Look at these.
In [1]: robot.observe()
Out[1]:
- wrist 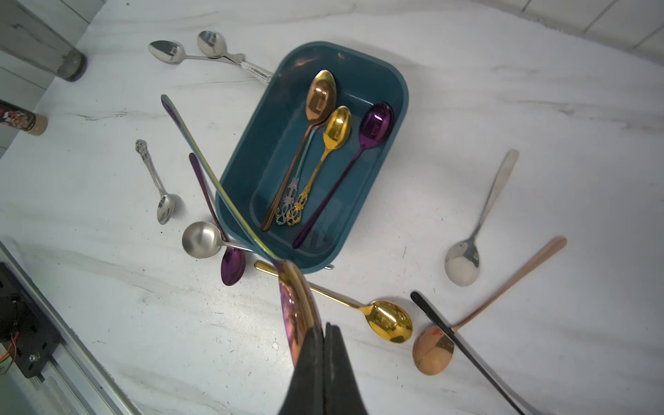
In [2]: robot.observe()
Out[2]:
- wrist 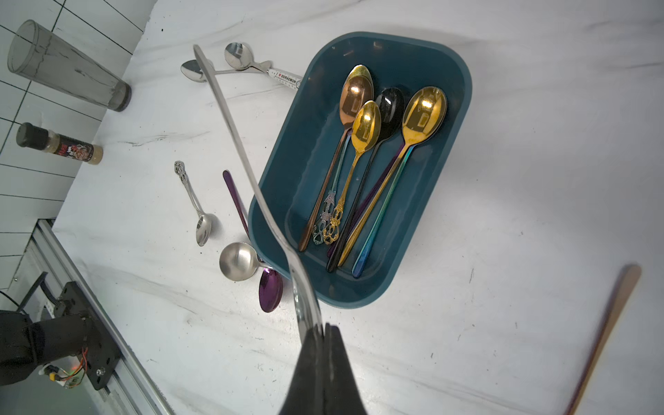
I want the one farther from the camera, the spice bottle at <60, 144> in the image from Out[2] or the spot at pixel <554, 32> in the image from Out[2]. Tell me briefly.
The spice bottle at <60, 144> in the image from Out[2], by depth.
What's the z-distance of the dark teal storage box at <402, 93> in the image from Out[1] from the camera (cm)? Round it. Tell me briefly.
Somewhere near 26 cm.
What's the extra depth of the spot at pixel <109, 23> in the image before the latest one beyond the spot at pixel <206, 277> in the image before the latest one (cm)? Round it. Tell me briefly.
Roughly 12 cm.
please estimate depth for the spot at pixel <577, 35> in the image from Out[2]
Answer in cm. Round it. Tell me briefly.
I'd say 23 cm.
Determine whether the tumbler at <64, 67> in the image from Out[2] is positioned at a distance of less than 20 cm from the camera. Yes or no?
no
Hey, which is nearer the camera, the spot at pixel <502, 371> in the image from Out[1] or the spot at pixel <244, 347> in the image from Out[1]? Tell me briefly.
the spot at pixel <502, 371> in the image from Out[1]
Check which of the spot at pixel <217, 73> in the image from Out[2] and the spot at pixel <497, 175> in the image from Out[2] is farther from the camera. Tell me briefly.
The spot at pixel <217, 73> in the image from Out[2] lies farther out.
